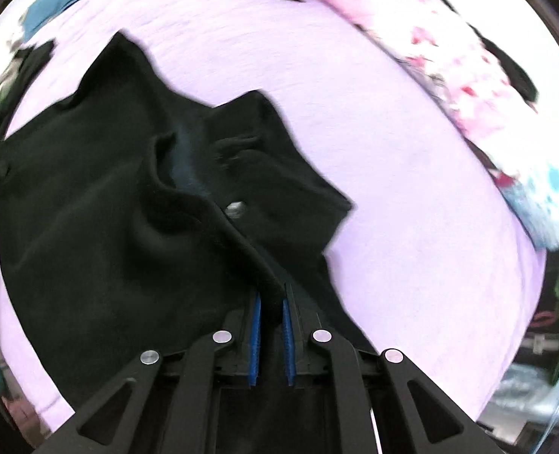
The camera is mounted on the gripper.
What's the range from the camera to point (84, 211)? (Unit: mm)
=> The camera is 153 mm from point (84, 211).
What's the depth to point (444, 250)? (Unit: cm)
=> 31.6 cm from the camera.
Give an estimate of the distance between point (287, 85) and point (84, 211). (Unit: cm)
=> I'd say 31.3 cm.
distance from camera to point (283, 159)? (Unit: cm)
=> 20.4 cm from the camera.
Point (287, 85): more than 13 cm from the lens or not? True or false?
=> True.
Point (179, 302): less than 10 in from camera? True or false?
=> True.
